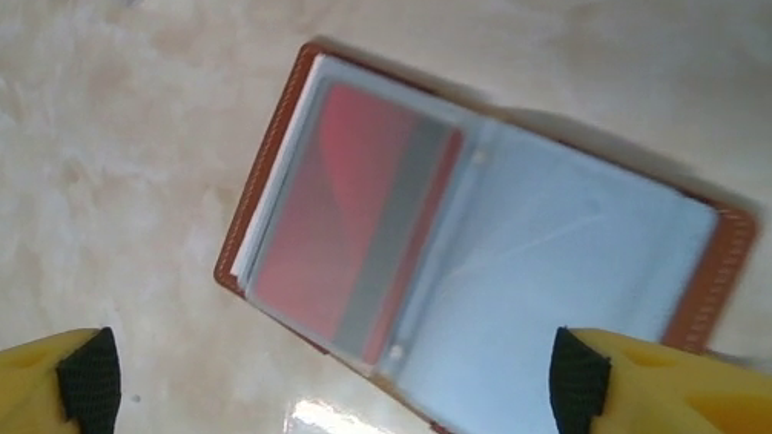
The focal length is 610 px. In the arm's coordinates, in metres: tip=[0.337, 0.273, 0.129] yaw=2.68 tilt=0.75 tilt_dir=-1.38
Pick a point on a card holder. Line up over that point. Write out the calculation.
Card holder: pixel (723, 270)
Where the gripper would land: (504, 281)
Offset right in the image: about 0.058 m
Offset up in the image: about 0.004 m
Image right, in the arm's axes = (cos(yaw), sin(yaw)) = (cos(2.68), sin(2.68)) = (-0.895, 0.445)
Image up, in the arm's axes = (-sin(yaw), cos(yaw)) = (-0.445, -0.895)
Move = offset right * image right + offset up * image up = 0.058 * (-0.895, 0.445) + 0.004 * (-0.445, -0.895) = (-0.054, 0.022) m
New position = tip + move = (0.337, 0.273) + (-0.054, 0.022) = (0.283, 0.295) m
Length of the move = sqrt((-0.054)^2 + 0.022^2) = 0.058 m
Lined up before the move (within 0.02 m)? 0.058 >= 0.02, so no
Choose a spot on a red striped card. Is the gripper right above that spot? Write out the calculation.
Red striped card: pixel (355, 217)
Where the gripper would land: (504, 281)
Offset right in the image: about -0.051 m
Offset up in the image: about 0.019 m
Image right, in the arm's axes = (cos(yaw), sin(yaw)) = (cos(2.68), sin(2.68)) = (-0.895, 0.445)
Image up, in the arm's axes = (-sin(yaw), cos(yaw)) = (-0.445, -0.895)
Move = offset right * image right + offset up * image up = -0.051 * (-0.895, 0.445) + 0.019 * (-0.445, -0.895) = (0.037, -0.040) m
New position = tip + move = (0.337, 0.273) + (0.037, -0.040) = (0.374, 0.233) m
Length of the move = sqrt(0.037^2 + (-0.040)^2) = 0.054 m
Lined up (within 0.02 m)? 0.054 >= 0.02, so no
